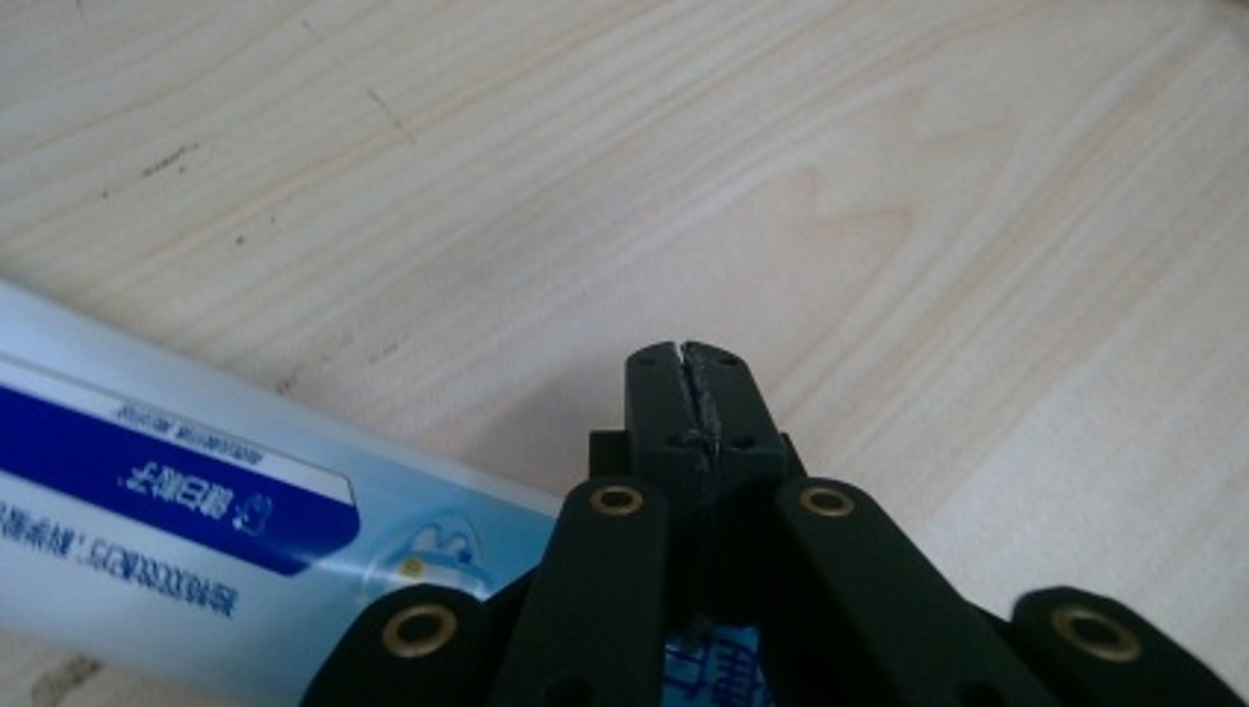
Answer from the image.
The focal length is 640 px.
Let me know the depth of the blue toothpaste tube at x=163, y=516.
0.102 m
